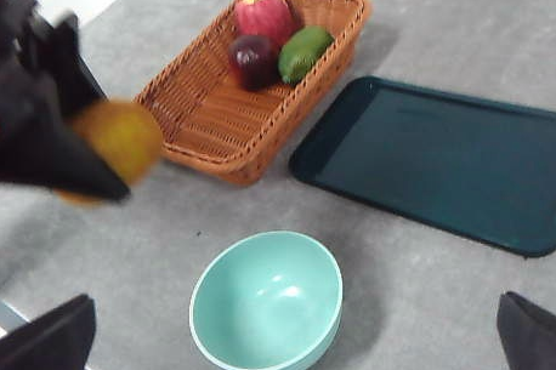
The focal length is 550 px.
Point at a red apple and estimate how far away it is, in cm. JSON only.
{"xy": [264, 13], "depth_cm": 65.4}
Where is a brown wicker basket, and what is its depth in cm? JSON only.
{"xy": [226, 131], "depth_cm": 62.4}
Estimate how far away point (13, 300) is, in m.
0.544
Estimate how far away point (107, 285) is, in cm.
52.9
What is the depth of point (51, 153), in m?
0.301
